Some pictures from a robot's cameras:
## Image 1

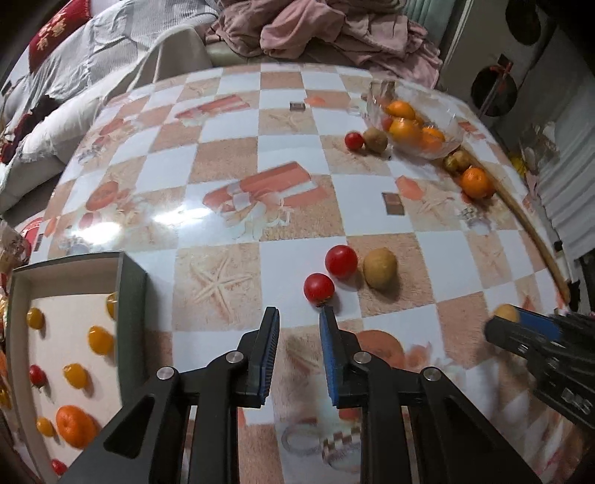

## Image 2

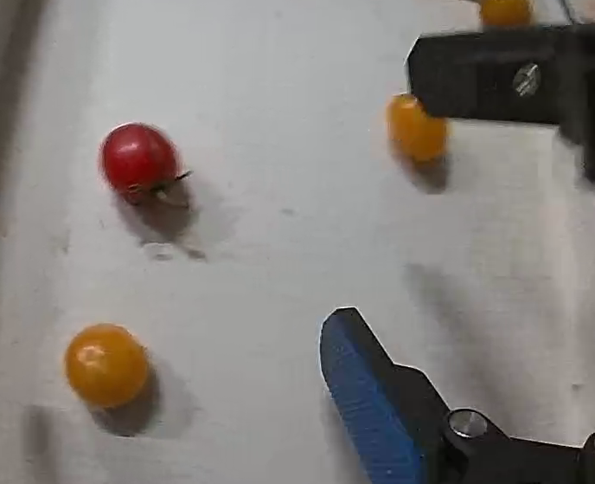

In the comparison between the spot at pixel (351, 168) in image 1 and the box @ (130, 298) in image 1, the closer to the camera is the box @ (130, 298) in image 1.
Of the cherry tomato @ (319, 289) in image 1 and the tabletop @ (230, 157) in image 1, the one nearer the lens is the cherry tomato.
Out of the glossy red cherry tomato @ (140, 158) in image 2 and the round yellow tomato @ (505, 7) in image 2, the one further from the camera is the round yellow tomato.
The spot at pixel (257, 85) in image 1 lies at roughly 271 mm from the camera.
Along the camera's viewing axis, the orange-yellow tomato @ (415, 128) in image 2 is 155 mm out.
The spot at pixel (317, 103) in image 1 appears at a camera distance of 257 mm.
